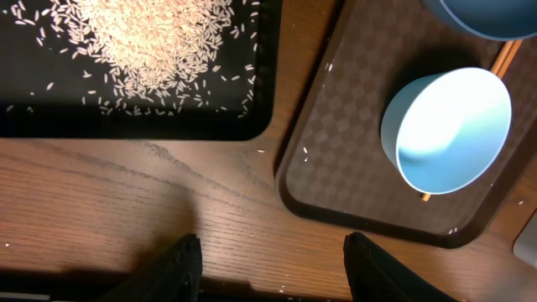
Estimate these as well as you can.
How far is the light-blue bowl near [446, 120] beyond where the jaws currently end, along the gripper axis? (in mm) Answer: Around 202 mm.
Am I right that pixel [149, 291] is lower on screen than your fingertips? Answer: Yes.
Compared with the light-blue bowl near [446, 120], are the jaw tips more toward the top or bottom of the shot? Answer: Bottom.
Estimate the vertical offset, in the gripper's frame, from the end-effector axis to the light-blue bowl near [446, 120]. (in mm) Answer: Down: 24 mm.
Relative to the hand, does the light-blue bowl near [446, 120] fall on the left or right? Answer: Right.
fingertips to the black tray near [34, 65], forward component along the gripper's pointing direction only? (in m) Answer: Around 0.139 m.
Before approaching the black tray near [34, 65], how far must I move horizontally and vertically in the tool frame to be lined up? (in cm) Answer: Left: 17.7 cm, up: 4.1 cm.
